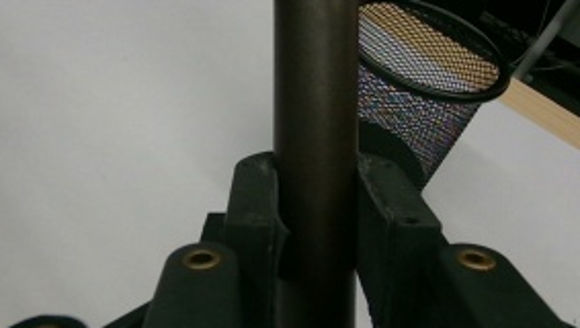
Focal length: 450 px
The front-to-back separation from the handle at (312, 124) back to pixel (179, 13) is 11.4 inches.
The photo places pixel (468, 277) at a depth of 2.4 inches.
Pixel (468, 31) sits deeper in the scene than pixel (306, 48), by 6.6 inches.
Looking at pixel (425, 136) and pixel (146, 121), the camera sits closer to pixel (425, 136).
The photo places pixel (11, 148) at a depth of 9.5 inches.
